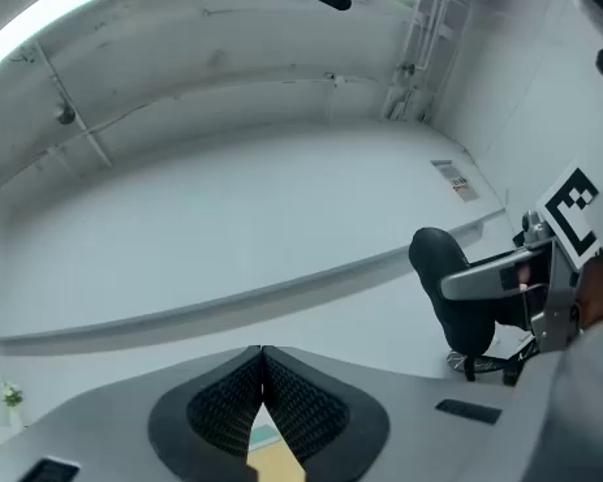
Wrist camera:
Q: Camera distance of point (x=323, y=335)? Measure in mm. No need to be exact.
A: About 1092 mm.
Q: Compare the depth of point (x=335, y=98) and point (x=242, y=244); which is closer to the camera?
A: Point (x=242, y=244).
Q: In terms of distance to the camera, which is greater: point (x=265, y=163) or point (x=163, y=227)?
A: Point (x=265, y=163).
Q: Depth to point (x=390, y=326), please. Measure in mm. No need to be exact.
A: About 1175 mm.
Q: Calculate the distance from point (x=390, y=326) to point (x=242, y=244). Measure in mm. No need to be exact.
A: About 1060 mm.
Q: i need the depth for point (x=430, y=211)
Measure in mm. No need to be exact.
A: About 1550 mm.
